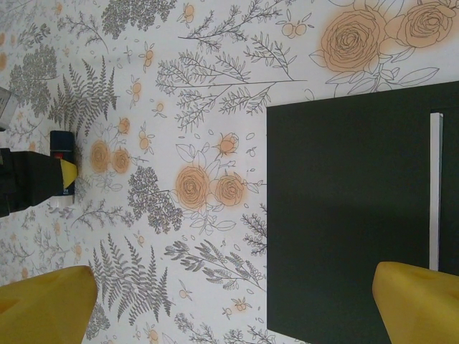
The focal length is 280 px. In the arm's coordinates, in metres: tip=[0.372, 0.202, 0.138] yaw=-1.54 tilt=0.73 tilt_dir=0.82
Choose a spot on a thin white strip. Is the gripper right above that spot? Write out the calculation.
Thin white strip: pixel (434, 193)
Where the gripper would land: (326, 227)
Error right in the image ~ 0.064 m
Error up in the image ~ 0.024 m
Image right, in the arm's axes = (cos(yaw), sin(yaw)) = (cos(-1.54), sin(-1.54)) = (0.031, -1.000)
Image up, in the arm's axes = (-sin(yaw), cos(yaw)) = (1.000, 0.031)
Move = error right * image right + error up * image up = 0.064 * (0.031, -1.000) + 0.024 * (1.000, 0.031) = (0.026, -0.063) m
Goal = tip + move = (0.372, 0.202) + (0.026, -0.063) = (0.398, 0.139) m
Length of the move = sqrt(0.026**2 + (-0.063)**2) = 0.068 m
Lined up (within 0.02 m)? 0.068 >= 0.02, so no
